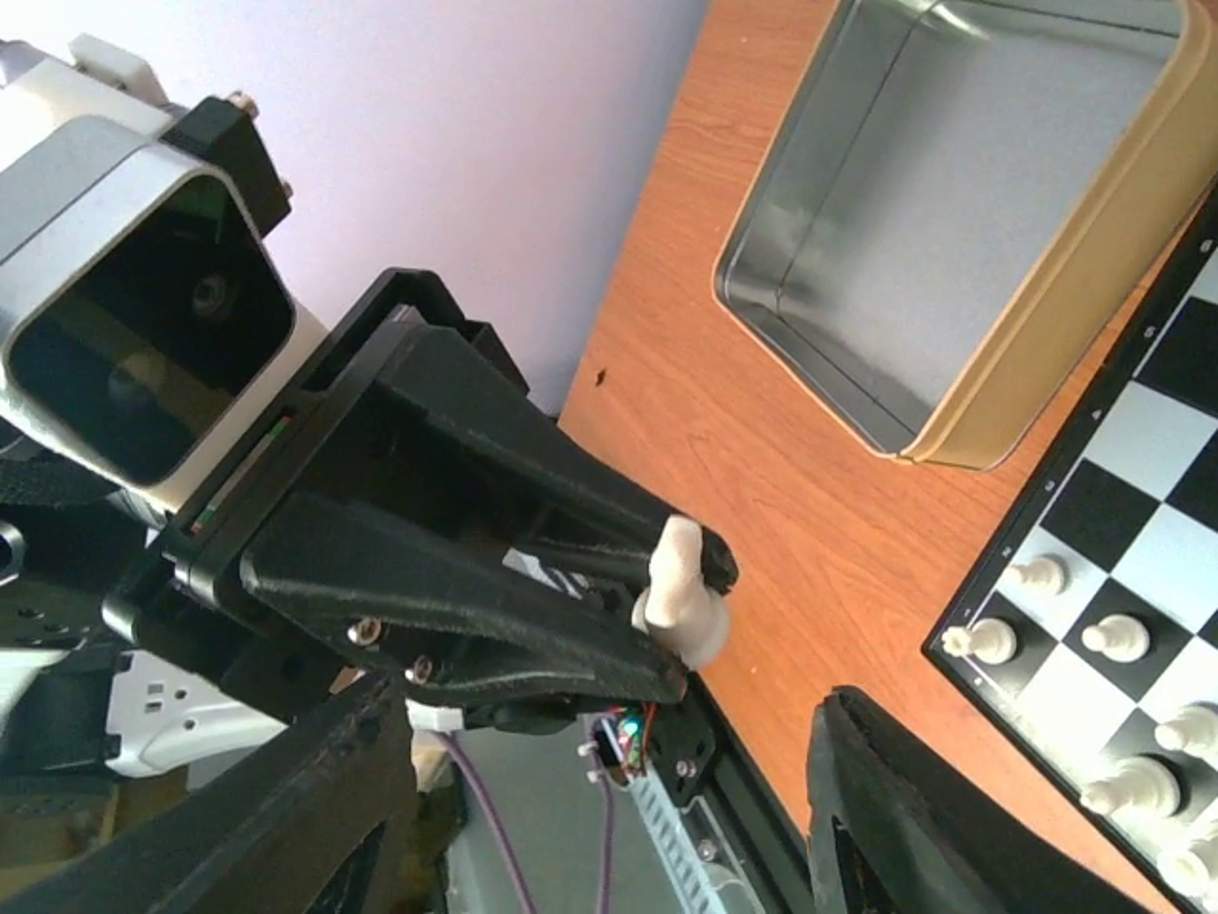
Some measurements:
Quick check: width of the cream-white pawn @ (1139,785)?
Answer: 0.018 m
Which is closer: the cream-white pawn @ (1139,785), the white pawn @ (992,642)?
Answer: the cream-white pawn
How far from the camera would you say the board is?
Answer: 0.266 m
